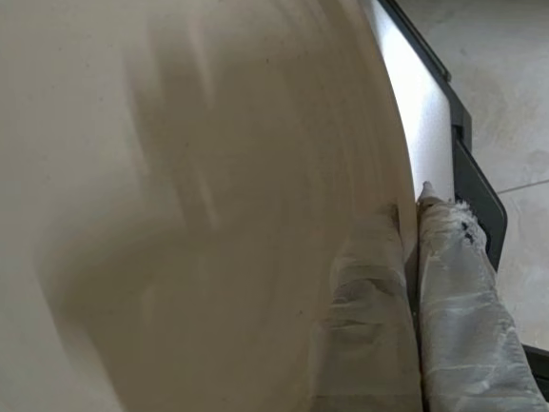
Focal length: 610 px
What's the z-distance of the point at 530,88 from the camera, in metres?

0.765

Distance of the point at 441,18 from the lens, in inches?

31.3

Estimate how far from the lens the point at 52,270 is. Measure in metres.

0.210

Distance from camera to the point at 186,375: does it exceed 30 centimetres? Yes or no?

No

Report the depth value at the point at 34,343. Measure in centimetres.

21.4

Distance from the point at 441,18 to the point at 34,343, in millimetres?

716

